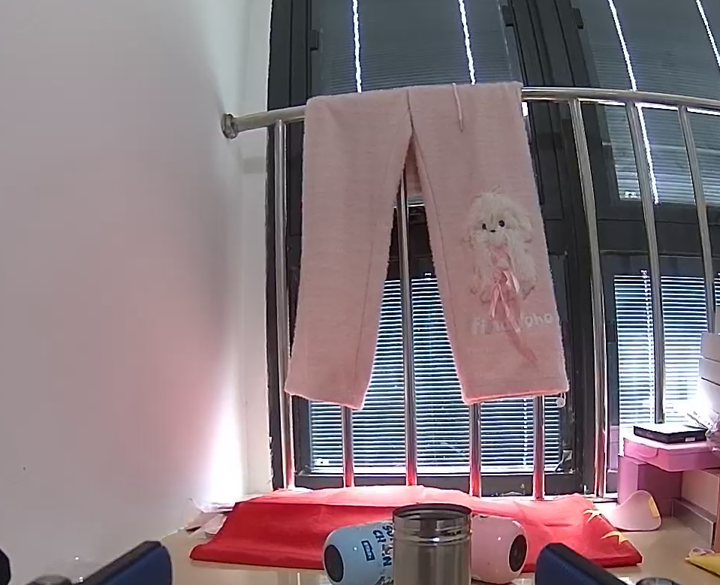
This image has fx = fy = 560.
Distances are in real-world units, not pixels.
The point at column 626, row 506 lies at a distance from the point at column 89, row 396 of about 91.0 cm.
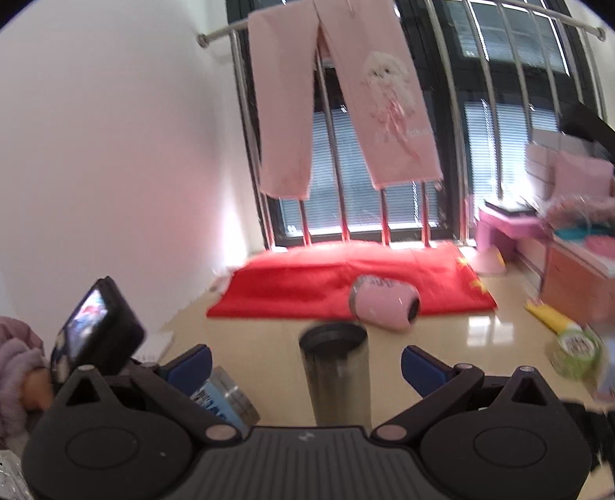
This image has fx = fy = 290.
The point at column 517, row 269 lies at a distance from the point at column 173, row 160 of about 98.6 cm.
